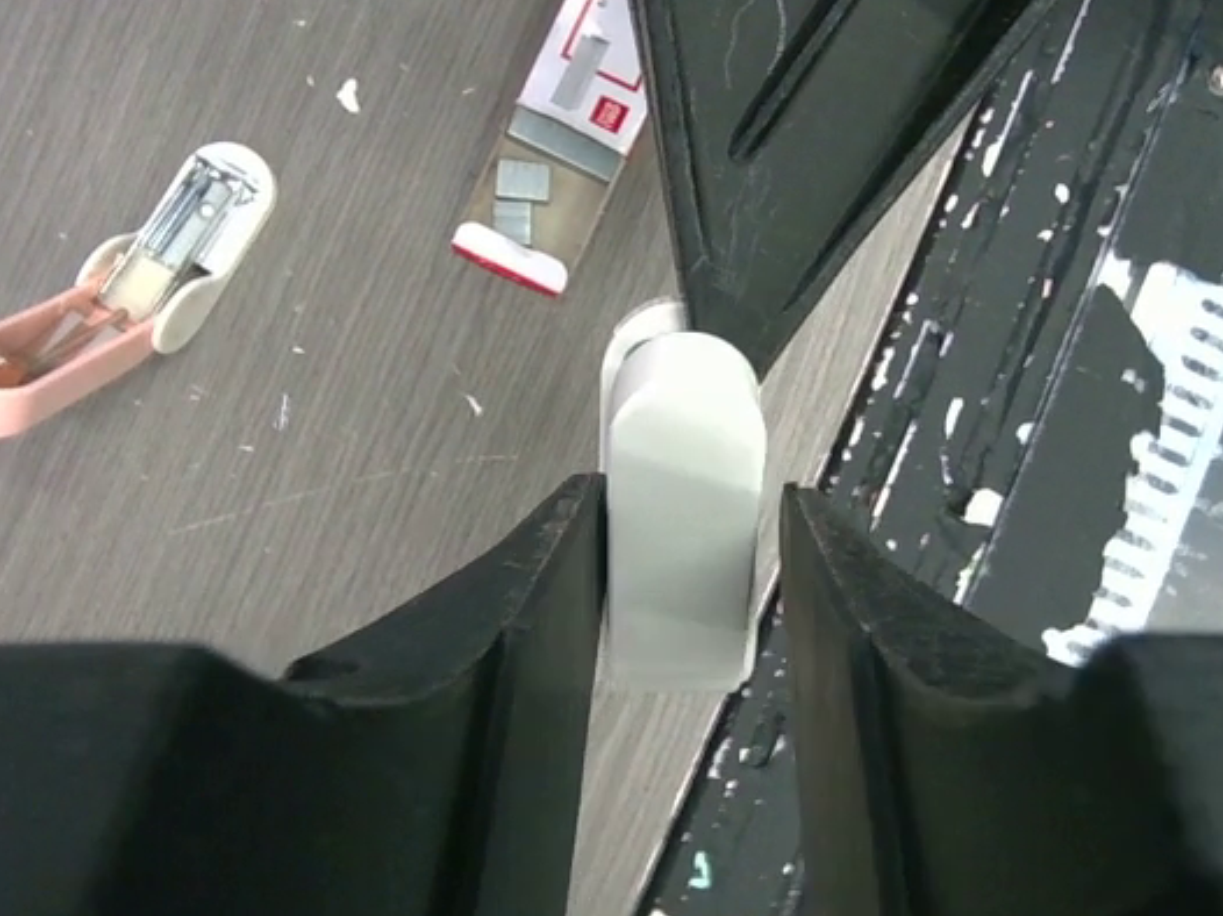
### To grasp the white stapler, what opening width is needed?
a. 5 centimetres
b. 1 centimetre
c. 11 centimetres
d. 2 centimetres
d. 2 centimetres

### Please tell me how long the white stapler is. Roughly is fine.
6 centimetres.

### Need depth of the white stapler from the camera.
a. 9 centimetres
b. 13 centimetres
b. 13 centimetres

